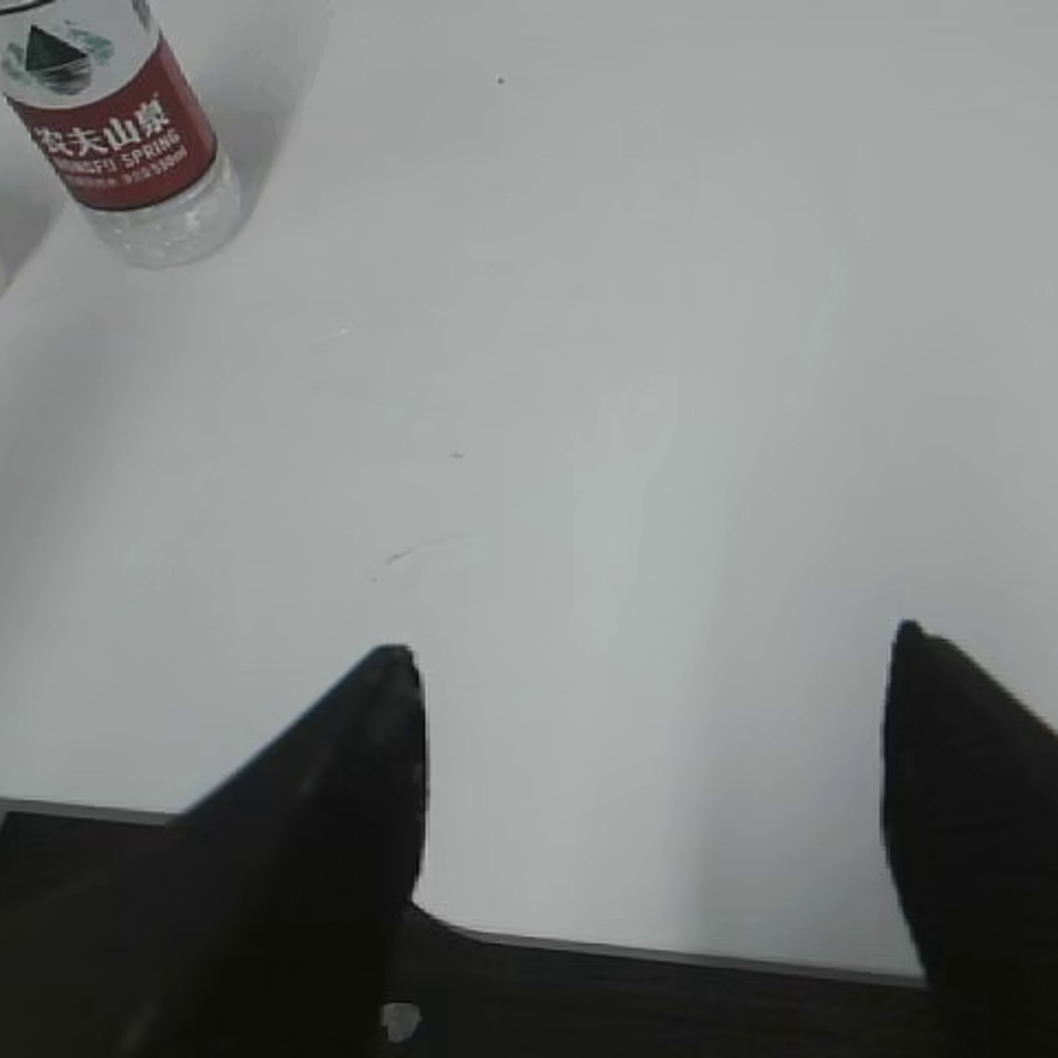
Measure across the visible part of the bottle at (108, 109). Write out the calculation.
True size ≈ 6.1 cm
Edge pixels: (43, 153), (177, 64)
Size in the image = √((177 − 43)² + (153 − 64)²) = 161 px
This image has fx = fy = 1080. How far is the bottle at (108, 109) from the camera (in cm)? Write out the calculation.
Distance = focal length × true size / size in the image = 1080 × 6.1 / 161 = 40.9 cm
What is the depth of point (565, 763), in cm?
34.0
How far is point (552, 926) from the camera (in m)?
0.315
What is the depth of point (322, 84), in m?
0.532
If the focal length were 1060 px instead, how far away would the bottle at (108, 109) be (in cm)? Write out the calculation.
Distance = focal length × true size / size in the image = 1060 × 6.1 / 161 = 40.2 cm
